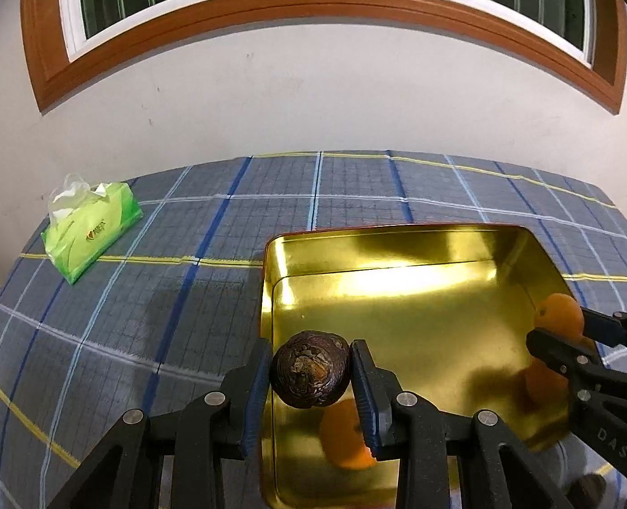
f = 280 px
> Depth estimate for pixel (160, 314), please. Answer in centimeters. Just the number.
20.9
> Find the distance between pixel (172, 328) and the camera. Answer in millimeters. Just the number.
200
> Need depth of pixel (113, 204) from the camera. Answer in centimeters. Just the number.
26.4
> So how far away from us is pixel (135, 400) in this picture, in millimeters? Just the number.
155
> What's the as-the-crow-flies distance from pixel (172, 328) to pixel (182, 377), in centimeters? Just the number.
4.6
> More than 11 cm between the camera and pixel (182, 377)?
yes
